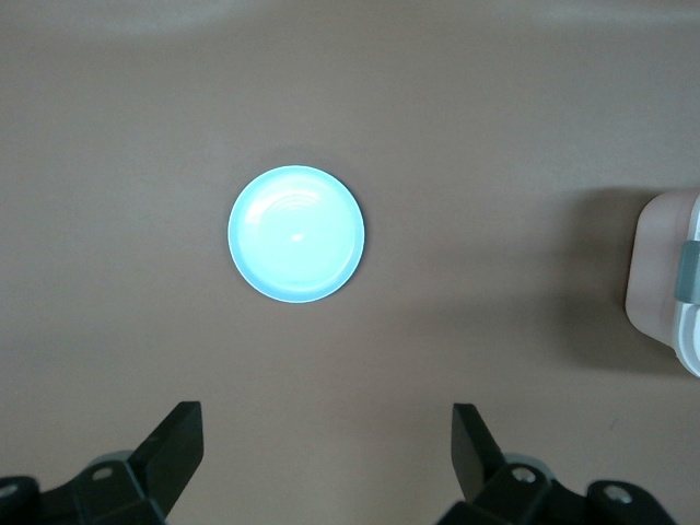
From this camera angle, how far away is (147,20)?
567 millimetres

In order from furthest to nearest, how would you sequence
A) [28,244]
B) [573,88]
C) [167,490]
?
[28,244], [573,88], [167,490]

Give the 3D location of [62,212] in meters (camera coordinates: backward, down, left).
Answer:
(-0.598, -0.078, 0.414)

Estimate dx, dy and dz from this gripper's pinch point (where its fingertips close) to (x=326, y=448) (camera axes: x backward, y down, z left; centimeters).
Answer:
(-45.5, 20.4, 2.9)

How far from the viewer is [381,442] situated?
2.019 ft

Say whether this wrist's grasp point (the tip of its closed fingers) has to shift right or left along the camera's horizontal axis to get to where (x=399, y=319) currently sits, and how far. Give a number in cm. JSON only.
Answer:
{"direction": "right", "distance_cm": 7.5}

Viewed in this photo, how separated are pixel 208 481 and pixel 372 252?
42.4cm

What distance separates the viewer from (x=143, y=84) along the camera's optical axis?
57.6cm

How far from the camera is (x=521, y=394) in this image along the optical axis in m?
0.60

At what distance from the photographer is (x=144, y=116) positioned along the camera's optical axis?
1.905ft

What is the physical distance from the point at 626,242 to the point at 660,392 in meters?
0.22

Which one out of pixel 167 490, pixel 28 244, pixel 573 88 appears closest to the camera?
pixel 167 490

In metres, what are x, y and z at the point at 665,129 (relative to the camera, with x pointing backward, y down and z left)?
(-0.560, -0.183, -0.416)

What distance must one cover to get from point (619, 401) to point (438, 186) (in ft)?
1.32

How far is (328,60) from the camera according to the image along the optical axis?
565mm

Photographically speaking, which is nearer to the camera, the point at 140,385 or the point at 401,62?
the point at 401,62

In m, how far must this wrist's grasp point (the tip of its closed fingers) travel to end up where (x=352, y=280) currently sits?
0.43

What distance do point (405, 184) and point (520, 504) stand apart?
0.51m

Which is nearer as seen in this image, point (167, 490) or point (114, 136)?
point (167, 490)

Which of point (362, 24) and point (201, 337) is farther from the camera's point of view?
point (201, 337)

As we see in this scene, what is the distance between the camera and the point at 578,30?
55.0cm

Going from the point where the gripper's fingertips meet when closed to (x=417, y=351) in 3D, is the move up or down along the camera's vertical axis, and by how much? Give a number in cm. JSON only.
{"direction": "down", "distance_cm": 5.7}

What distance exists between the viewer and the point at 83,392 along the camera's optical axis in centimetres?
62.5

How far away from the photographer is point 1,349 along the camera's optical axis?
24.46 inches

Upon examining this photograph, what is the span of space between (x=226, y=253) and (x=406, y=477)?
1.368 feet

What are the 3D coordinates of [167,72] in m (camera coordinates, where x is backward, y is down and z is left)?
(-0.573, -0.265, 0.253)

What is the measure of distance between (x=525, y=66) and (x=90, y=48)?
23.16 inches
